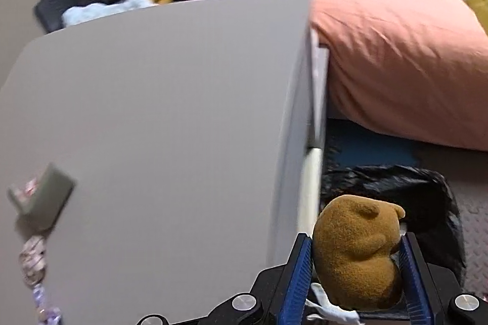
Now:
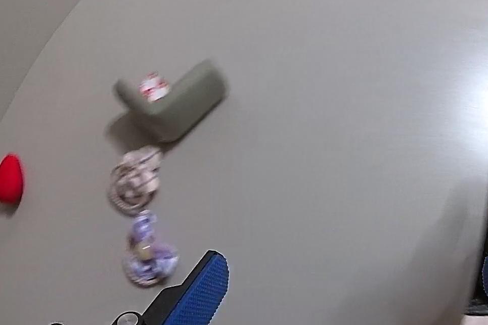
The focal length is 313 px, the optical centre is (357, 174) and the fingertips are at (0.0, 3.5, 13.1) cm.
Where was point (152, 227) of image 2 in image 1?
[43, 296]
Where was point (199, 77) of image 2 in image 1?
[47, 178]
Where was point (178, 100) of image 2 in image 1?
[39, 199]
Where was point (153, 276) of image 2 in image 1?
out of view
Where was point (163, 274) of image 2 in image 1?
out of view
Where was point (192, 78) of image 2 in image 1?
[43, 179]
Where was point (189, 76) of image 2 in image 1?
[42, 179]
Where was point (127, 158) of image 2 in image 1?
[25, 247]
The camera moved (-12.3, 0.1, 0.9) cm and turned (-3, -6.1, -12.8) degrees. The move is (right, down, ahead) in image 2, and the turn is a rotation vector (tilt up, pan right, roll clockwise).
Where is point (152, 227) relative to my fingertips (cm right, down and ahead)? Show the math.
In image 1: (43, 296)
Lens distortion: too large to triangulate
Depth ≈ 14.8 cm
Right of the camera ≈ -11.7 cm
Down from the camera ≈ 3.0 cm
Offset = (right, down, depth) − fingertips = (-11.7, 3.0, 14.8) − (0.0, 3.5, 13.1) = (-11.7, -0.5, 1.7) cm
Would closing now pinch that exact spot? no
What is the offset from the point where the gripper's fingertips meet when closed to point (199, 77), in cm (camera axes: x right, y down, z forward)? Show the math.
In image 1: (47, 178)
Lens distortion: too large to triangulate
Depth ≈ 16.2 cm
Right of the camera ≈ -9.4 cm
Down from the camera ≈ -5.8 cm
Offset = (right, down, depth) − fingertips = (-9.4, -5.8, 16.2) − (0.0, 3.5, 13.1) = (-9.4, -9.3, 3.1) cm
Would closing now pinch that exact spot? no
